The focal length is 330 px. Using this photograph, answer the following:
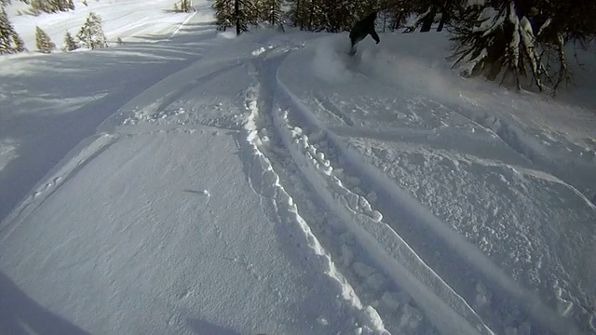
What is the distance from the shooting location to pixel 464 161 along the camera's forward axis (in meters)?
5.66

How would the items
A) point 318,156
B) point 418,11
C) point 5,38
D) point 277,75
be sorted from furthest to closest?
point 5,38 → point 418,11 → point 277,75 → point 318,156

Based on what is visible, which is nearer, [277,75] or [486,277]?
[486,277]

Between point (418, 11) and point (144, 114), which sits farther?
point (418, 11)

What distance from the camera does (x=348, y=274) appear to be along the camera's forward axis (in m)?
4.24

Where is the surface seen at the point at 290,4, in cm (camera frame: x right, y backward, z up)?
(-68, -2859, 1408)

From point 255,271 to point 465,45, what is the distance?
789 cm

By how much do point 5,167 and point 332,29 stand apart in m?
21.2

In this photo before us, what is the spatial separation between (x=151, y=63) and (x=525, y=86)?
12486 mm

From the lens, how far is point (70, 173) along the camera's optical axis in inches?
260

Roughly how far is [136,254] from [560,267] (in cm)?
556

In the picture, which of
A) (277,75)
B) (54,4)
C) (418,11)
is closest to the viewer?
(277,75)

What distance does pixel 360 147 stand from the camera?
605cm

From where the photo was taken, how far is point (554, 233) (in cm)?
446

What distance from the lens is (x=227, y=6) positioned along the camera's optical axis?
23.8 m

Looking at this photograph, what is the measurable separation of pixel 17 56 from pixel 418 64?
48.6 ft

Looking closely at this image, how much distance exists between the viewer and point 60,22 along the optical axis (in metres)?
59.1

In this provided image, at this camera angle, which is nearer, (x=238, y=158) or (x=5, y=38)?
(x=238, y=158)

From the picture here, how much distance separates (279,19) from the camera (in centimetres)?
2775

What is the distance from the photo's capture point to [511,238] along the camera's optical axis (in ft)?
14.5

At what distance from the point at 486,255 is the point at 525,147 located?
2.93 metres

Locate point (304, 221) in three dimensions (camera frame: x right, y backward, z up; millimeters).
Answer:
(104, -4930, -809)

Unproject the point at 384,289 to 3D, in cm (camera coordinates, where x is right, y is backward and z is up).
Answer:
(105, -405, -149)
